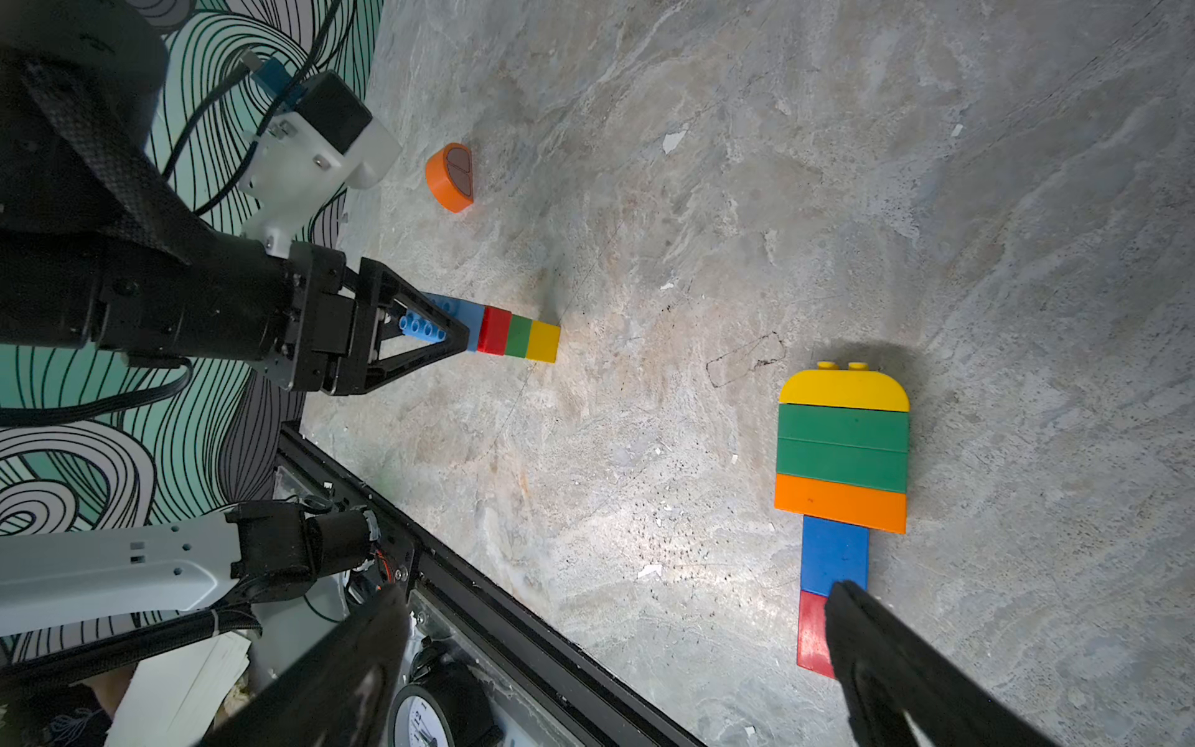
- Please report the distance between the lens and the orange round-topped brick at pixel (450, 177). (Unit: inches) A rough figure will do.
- Roughly 18in from the viewpoint.
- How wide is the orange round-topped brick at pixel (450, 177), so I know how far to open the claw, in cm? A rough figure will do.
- I'd say 5cm.
